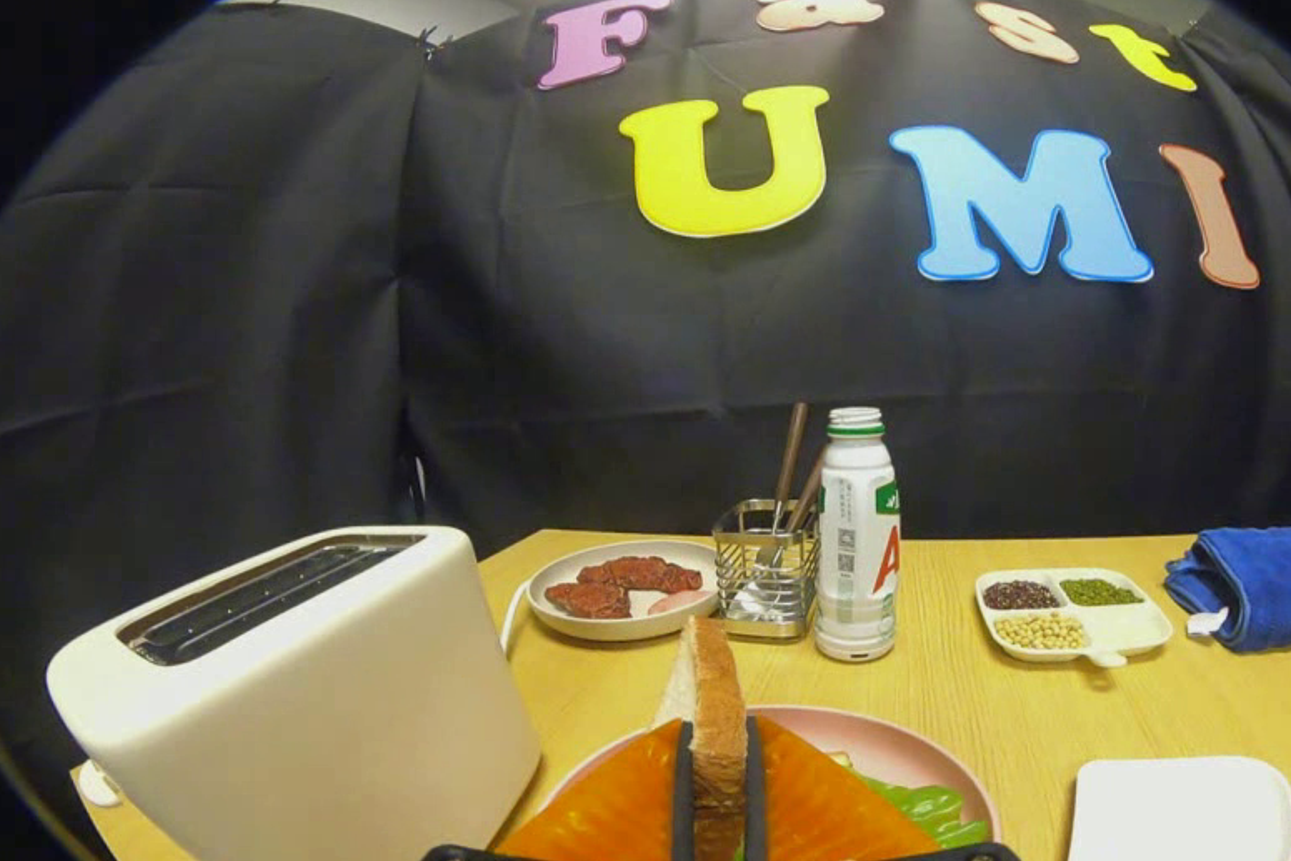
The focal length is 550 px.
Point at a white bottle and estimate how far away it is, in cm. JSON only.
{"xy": [858, 538], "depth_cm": 35.9}
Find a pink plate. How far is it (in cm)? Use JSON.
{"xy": [925, 755], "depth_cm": 23.8}
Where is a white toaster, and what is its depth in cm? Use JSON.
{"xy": [309, 705], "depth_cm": 12.1}
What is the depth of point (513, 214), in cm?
71.8
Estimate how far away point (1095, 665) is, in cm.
31.6
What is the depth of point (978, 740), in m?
0.27
